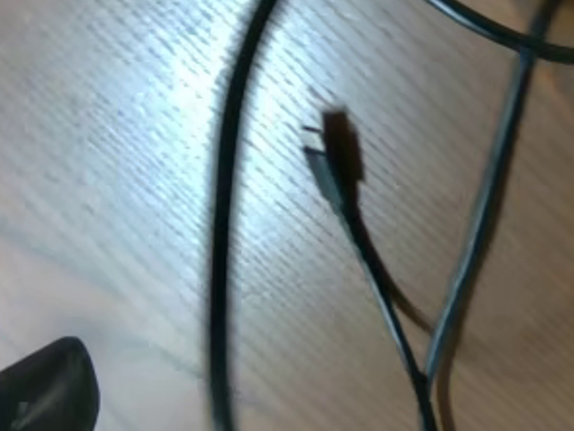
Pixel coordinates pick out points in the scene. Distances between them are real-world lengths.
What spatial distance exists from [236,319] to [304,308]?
0.101 ft

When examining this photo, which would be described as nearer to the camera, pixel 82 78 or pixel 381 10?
pixel 381 10

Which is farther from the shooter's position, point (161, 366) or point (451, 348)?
point (161, 366)

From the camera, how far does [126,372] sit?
0.30 metres

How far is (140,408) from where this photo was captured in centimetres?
31.1

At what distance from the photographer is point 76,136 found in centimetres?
24.3

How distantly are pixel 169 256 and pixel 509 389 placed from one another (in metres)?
0.14

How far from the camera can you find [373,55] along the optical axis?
0.19 metres

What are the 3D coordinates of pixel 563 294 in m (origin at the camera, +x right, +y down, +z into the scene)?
(0.094, 0.028, 0.205)

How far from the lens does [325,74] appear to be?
0.20 meters

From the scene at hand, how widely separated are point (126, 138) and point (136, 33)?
1.58 inches

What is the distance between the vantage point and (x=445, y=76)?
7.18 inches

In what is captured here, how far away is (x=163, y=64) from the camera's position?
8.46 inches

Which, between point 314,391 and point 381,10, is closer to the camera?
point 381,10

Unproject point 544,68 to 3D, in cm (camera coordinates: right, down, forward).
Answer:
(7.5, -4.3, 17.1)

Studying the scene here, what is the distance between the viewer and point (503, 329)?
0.724ft

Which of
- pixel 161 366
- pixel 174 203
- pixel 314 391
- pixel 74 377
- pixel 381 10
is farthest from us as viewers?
pixel 161 366

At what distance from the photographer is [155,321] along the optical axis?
10.95 inches

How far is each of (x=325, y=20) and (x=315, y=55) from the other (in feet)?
0.04

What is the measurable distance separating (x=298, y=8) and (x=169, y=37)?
0.05 m

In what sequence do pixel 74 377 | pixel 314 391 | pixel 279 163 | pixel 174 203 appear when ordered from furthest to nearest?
pixel 314 391, pixel 174 203, pixel 279 163, pixel 74 377

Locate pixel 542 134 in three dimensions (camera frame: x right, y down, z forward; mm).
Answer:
(78, -24, 181)
